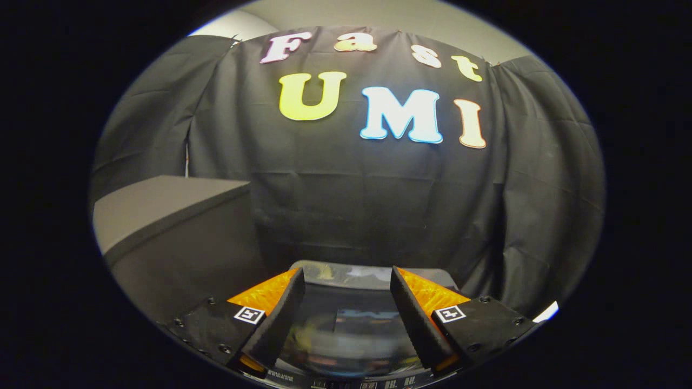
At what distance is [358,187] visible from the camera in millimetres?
758

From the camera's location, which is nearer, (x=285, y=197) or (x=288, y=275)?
(x=288, y=275)

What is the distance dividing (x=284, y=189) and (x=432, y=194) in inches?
26.15

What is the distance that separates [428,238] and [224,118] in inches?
47.87

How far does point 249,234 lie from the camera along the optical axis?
0.884 feet

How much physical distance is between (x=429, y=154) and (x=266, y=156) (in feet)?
2.360

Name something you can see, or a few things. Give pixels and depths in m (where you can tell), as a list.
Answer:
- grey box-like block [167, 207]
- washing machine [346, 323]
- black cloth wall [346, 206]: 0.778 m

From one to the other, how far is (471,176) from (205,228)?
37.63 inches

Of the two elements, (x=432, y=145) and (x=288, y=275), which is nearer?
(x=288, y=275)

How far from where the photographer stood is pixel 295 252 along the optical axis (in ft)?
2.710

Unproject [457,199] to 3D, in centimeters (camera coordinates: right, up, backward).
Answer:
(51.1, 1.7, -73.6)

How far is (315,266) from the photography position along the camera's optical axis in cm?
34.6

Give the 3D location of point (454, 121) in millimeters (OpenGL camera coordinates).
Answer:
(492, 435, -645)

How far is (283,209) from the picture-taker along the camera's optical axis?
0.776 meters

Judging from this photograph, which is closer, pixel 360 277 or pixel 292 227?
pixel 360 277

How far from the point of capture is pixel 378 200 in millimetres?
764

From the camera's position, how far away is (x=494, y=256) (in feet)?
2.186

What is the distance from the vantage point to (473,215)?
76.9 centimetres
